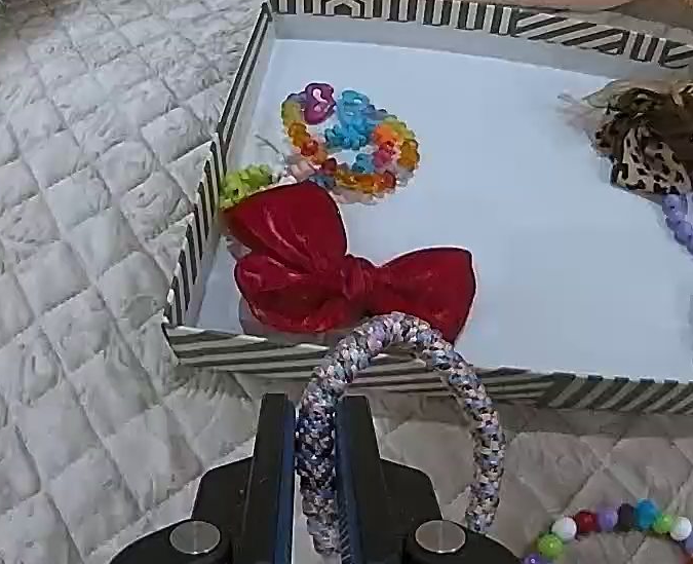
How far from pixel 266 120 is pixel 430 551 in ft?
0.929

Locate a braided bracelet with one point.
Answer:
(398, 407)

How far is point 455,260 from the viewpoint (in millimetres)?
269

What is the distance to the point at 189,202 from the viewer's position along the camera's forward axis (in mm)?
304

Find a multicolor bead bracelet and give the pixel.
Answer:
(619,535)

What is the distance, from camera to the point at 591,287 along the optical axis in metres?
0.279

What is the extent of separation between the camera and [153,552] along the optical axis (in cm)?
7.5

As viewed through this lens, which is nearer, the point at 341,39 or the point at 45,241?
the point at 45,241

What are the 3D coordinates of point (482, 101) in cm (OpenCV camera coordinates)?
(7.7, -10.1, 34.2)

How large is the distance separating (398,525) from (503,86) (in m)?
0.315

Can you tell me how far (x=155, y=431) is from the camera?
238mm

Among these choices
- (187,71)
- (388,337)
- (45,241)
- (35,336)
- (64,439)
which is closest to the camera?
(388,337)

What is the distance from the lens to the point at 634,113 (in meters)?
0.317

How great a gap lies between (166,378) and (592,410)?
0.177 metres

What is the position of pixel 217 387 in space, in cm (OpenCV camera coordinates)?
(-5.2, 4.3, 25.0)

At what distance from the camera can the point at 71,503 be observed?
218 millimetres

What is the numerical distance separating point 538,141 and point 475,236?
0.259 feet

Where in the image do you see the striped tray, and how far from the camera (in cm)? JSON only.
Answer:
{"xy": [522, 391], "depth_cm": 23.2}

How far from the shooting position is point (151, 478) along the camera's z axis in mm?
227
